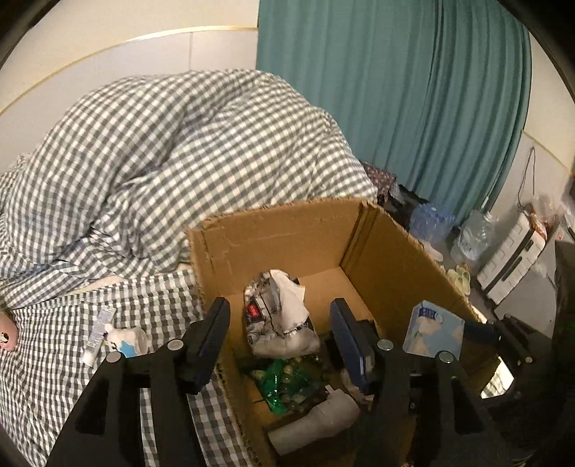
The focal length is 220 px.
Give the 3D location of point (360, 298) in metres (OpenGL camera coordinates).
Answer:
(0.130, -0.083, -0.330)

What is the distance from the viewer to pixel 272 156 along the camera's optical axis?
1.073ft

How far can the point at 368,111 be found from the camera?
1330 mm

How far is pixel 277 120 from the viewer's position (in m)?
0.333

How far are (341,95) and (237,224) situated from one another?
4.706 feet

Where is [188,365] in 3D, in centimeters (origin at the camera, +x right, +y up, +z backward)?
(-3.4, -4.5, -7.0)

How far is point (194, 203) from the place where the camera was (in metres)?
0.296

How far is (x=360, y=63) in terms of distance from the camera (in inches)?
40.35

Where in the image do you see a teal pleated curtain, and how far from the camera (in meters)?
(395,89), 1.218 meters

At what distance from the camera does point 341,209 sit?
0.902 ft

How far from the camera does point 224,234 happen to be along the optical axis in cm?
23.8

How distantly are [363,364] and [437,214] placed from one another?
1.697 m

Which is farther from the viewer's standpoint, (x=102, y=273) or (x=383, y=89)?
(x=383, y=89)

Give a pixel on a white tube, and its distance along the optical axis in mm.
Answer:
(99, 332), 248 mm

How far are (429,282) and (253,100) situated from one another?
1.288 ft

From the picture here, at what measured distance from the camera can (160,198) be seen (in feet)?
0.930

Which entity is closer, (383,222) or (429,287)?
(429,287)

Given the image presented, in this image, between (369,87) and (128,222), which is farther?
(369,87)

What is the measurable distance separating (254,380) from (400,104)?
1.976m

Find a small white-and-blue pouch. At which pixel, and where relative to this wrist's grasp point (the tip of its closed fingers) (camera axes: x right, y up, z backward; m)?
[128,341], offset (-0.195, -0.089, -0.088)
